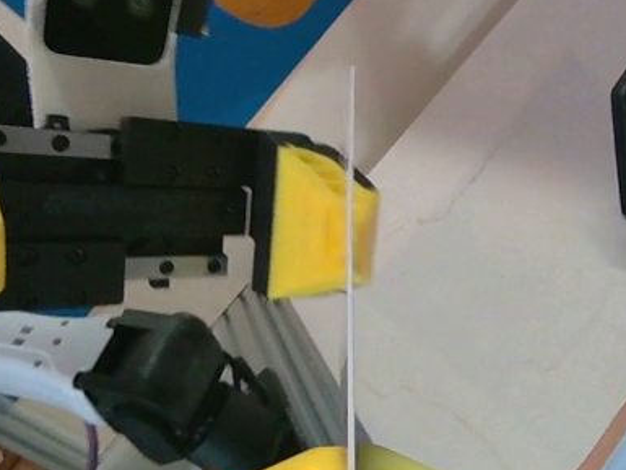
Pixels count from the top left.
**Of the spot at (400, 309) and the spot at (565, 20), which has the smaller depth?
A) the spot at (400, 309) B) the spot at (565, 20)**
A) the spot at (400, 309)

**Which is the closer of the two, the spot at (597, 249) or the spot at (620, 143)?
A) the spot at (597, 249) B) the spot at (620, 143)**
B) the spot at (620, 143)

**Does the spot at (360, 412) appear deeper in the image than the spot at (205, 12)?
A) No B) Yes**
B) Yes

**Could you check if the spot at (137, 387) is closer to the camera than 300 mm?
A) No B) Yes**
A) No

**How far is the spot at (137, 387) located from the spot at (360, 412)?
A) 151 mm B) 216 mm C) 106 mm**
A) 151 mm

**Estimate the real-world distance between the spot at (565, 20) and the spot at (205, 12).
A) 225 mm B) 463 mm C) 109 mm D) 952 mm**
B) 463 mm

